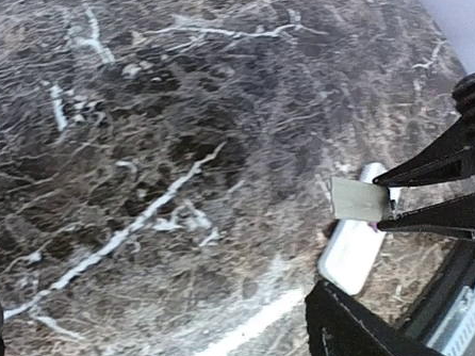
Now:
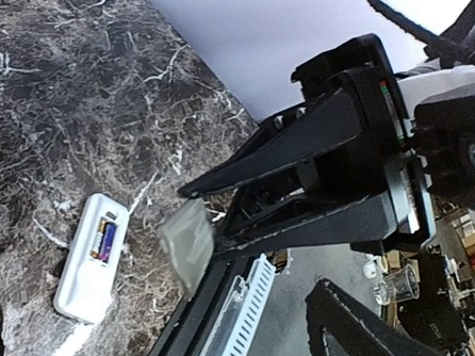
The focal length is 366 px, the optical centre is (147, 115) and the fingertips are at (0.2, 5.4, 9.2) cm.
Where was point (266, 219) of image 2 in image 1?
out of view
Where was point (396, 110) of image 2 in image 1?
out of view
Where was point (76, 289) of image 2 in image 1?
[345, 253]
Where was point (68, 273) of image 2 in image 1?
[340, 236]
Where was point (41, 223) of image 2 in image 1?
[322, 180]
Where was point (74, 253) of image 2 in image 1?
[350, 216]
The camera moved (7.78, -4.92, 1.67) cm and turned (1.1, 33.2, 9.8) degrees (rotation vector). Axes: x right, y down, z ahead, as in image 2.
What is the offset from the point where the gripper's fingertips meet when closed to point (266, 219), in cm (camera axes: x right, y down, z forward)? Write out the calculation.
In image 1: out of view, so can't triangulate
Depth by eye ≈ 16.0 cm
Right of the camera ≈ 5.5 cm
Down from the camera ≈ 4.8 cm
Offset = (right, down, depth) − fingertips = (5.5, 4.8, 16.0) − (0.2, 5.4, 9.2) = (5.3, -0.6, 6.8) cm
Would the fingertips close on that exact spot? no
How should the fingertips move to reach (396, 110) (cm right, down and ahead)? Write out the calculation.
In image 1: out of view, so can't triangulate
Depth by eye ≈ 12.9 cm
Right of the camera ≈ 10.4 cm
Down from the camera ≈ -0.2 cm
Offset = (right, down, depth) − fingertips = (10.4, -0.2, 12.9) − (0.2, 5.4, 9.2) = (10.2, -5.6, 3.7) cm
Would the fingertips close on that exact spot? no
